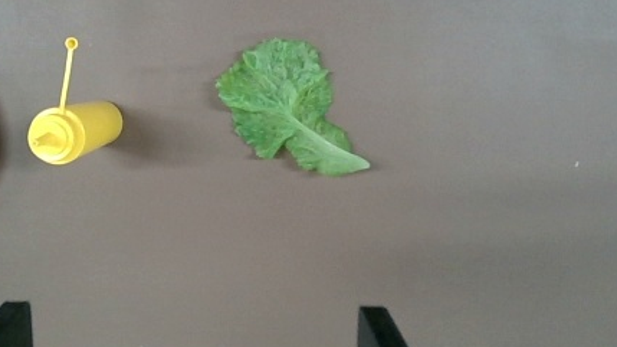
<question>Which direction, right or left, gets the leaf over to the yellow squeeze bottle? Return JSON.</question>
<answer>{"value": "left"}</answer>
<question>Considering only up and down in the image, which one takes the gripper away from the yellow squeeze bottle? Return JSON.</question>
<answer>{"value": "down"}</answer>
